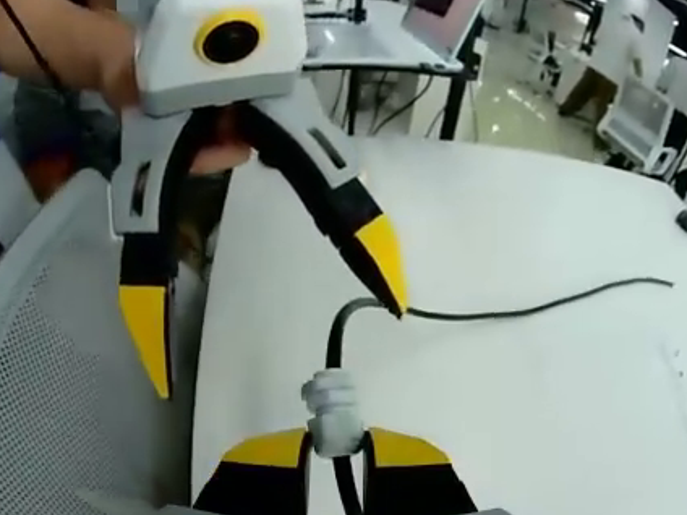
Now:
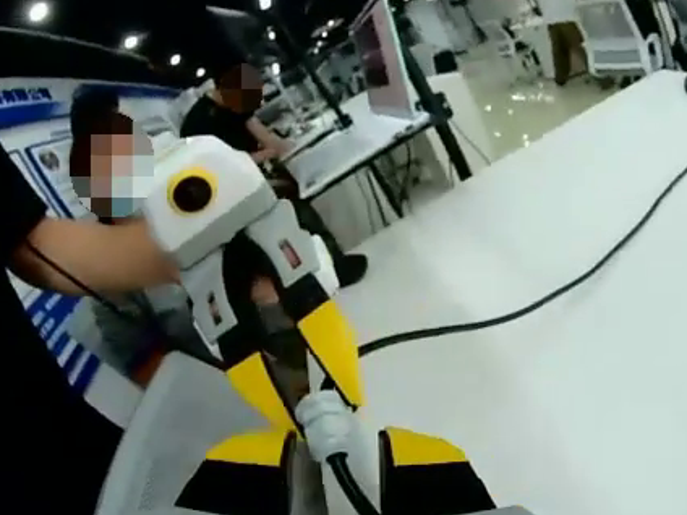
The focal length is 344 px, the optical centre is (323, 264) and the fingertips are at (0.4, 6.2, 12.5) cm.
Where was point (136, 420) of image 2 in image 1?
[20, 247]
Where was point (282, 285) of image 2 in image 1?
[325, 184]
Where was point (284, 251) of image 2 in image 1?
[320, 144]
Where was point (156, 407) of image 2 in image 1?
[47, 235]
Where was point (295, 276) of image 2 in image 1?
[342, 177]
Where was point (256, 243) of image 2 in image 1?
[277, 124]
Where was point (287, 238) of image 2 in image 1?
[319, 130]
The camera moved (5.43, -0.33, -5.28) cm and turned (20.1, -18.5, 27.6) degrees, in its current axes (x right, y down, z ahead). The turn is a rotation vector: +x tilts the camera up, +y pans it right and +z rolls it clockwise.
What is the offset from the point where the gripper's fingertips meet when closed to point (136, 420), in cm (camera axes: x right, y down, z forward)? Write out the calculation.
In image 1: (20, 247)
Lens distortion: too large to triangulate
Estimated depth ≈ 26.1 cm
Right of the camera ≈ -17.3 cm
Down from the camera ≈ 14.5 cm
Offset = (right, down, depth) - fingertips = (-17.3, 14.5, 26.1) - (0.4, 6.2, 12.5) = (-17.7, 8.3, 13.6) cm
Would the fingertips close on that exact spot? no
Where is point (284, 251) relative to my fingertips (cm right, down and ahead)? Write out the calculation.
In image 1: (320, 144)
Lens distortion: small
Without the rotation = (320, 144) rotated by (-20.1, 18.5, -27.6) degrees = (402, 252)
Disparity in x = 402 - 284 = 118 px
Pixels from centre = 402 - 323 = 79 px
Depth = (focal length × move right - pixels from centre × move ahead) / disparity = (344 × 5.43 - 79 × (-5.28)) / 118 = (1867.92 - (-417.12)) / 118 = 2285.04 / 118 = 19.4 cm
Right of the camera = (x - centre x) × depth / focal length = (284 - 323) × 19.4 / 344 = -2.2 cm
Down from the camera = (y - centre y) × depth / focal length = (251 - 264) × 19.4 / 344 = -0.7 cm
Offset = (right, down, depth) - fingertips = (-2.2, -0.7, 19.4) - (0.4, 6.2, 12.5) = (-2.6, -6.9, 6.9) cm
Would the fingertips close on that exact spot? no
